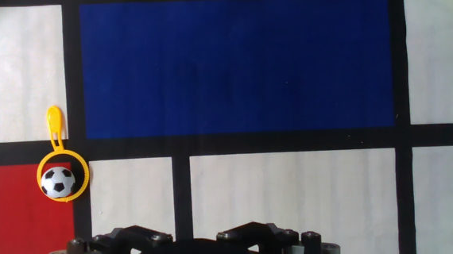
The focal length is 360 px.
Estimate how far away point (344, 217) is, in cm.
42.9
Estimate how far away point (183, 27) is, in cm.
42.6
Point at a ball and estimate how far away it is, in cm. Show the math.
Location: (58, 178)
Edge pixels: (58, 167), (58, 197)
Apparent size = 197 − 167 = 30 px
Real size ≈ 3.3 cm
Depth = focal length × real size ÷ apparent size = 360 × 3.3 ÷ 30 = 39.6 cm
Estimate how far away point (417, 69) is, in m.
0.431
